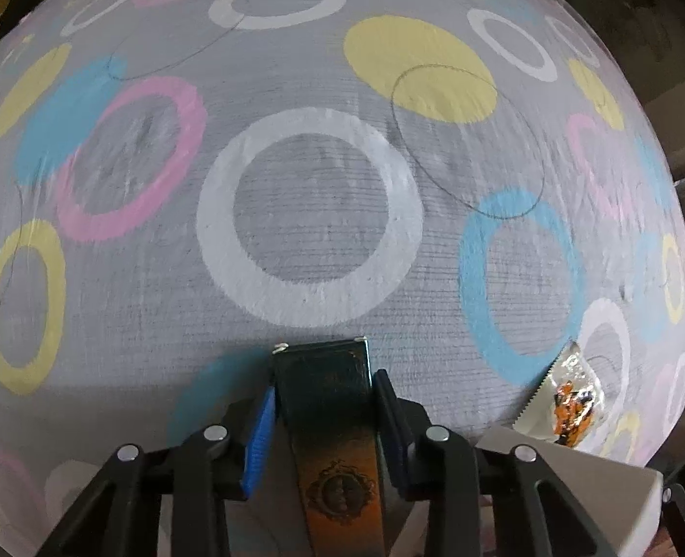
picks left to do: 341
<question>Check whether the distance from the camera to the narrow dark box at 330,413 exceeds 20 centimetres.</question>
<answer>no</answer>
<question>I'd like the distance from the camera to the spot at 427,277. Reply in plain English.</question>
<answer>Seen from the camera, the spot at 427,277 lies at a depth of 13.4 centimetres.</answer>
<question>What depth does the camera see point 240,278 at? Reply in plain English.</question>
<answer>Relative to the camera, point 240,278 sits at a depth of 12.2 centimetres.</answer>
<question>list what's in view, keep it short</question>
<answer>gripper, narrow box, small shiny packet, pale box, cloth with circles</answer>
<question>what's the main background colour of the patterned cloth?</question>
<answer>grey</answer>
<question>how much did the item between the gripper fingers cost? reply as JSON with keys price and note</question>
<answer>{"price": null, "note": "can't tell the price from the photo"}</answer>
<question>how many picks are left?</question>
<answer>341 picks</answer>
